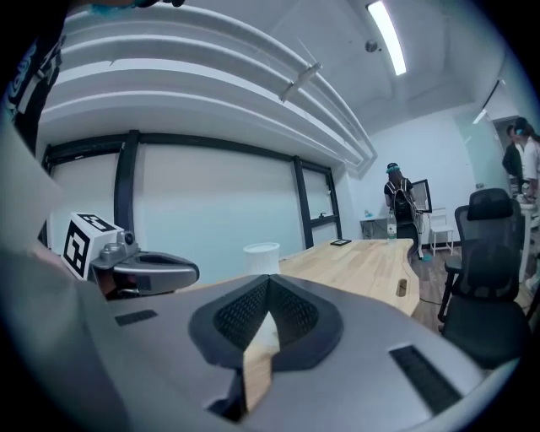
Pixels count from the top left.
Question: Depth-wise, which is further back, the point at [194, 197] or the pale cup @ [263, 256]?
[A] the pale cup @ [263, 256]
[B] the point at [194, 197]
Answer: [B]

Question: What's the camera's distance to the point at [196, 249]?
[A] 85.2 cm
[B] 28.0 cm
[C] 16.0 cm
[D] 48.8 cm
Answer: [A]

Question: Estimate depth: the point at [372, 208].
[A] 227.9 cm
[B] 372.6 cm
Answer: [A]

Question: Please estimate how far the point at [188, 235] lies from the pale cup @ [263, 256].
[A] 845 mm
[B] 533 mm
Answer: [A]

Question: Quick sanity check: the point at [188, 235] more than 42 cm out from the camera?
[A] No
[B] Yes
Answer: [B]

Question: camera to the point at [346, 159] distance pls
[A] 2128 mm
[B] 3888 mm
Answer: [A]

